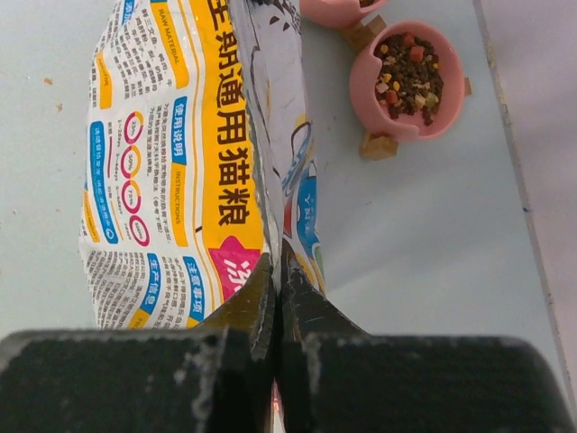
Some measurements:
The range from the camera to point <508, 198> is 540 mm.
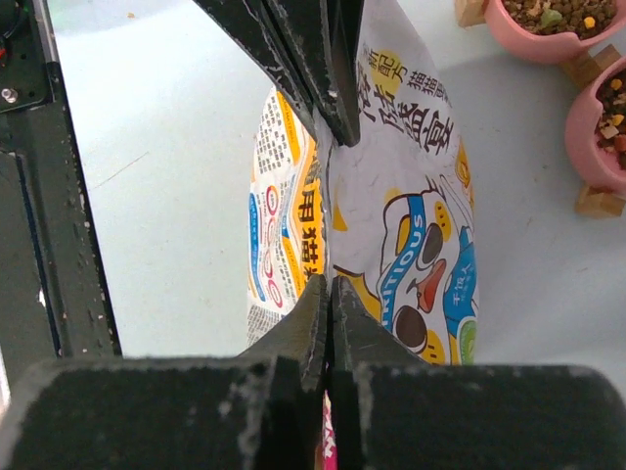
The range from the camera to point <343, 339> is 89 mm.
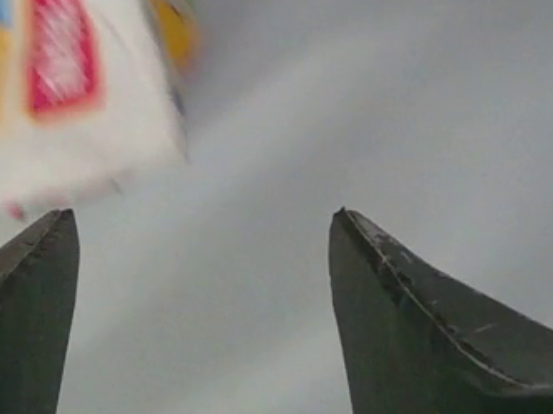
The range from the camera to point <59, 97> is 237 mm.
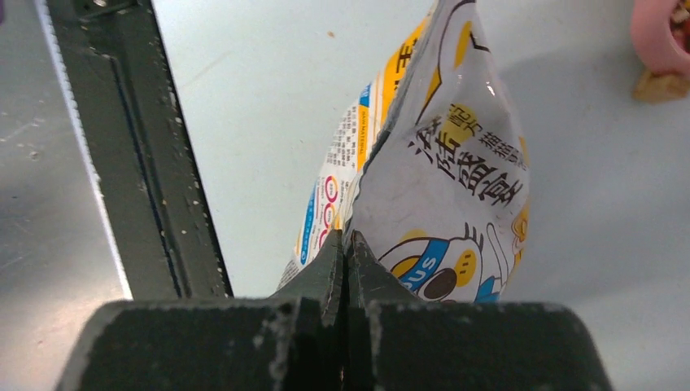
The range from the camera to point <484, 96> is 204 mm.
